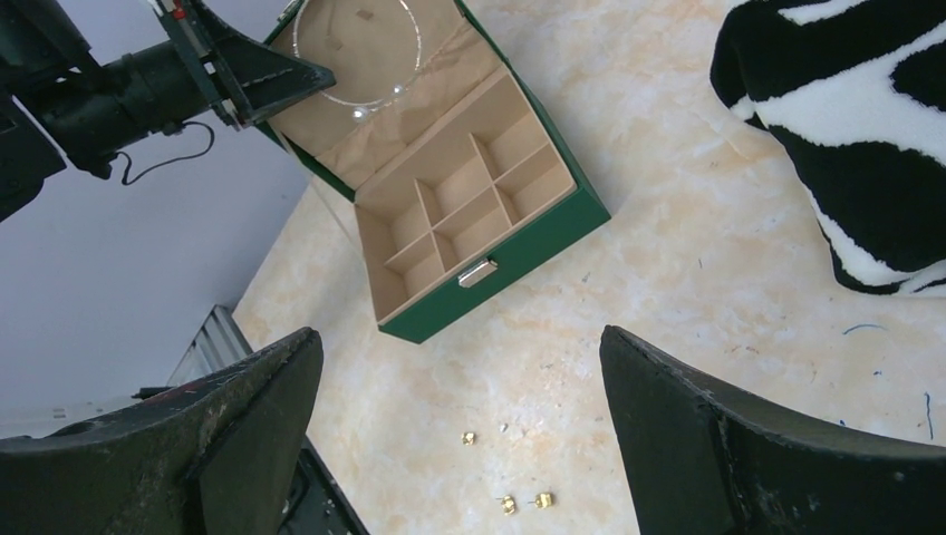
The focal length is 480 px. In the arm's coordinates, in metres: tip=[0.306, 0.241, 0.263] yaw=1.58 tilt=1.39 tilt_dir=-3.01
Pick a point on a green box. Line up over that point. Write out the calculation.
Green box: at (569, 216)
Spot straight below the gripper: (669, 439)
Offset right in the image ≈ -0.037 m
Offset up in the image ≈ 0.173 m
Image right, in the arm's axes = (cos(yaw), sin(yaw)) = (cos(1.58), sin(1.58)) = (-0.009, 1.000)
Image up, in the arm's axes = (-sin(yaw), cos(yaw)) = (-1.000, -0.009)
Move = offset right * image right + offset up * image up = -0.037 * (-0.009, 1.000) + 0.173 * (-1.000, -0.009) = (-0.173, -0.039) m
Goal = tip + move = (0.306, 0.241) + (-0.173, -0.039) = (0.133, 0.202) m
Distance to move = sqrt((-0.173)^2 + (-0.039)^2) = 0.177 m
Lined up before moving (within 0.02 m)? 0.177 >= 0.02, so no
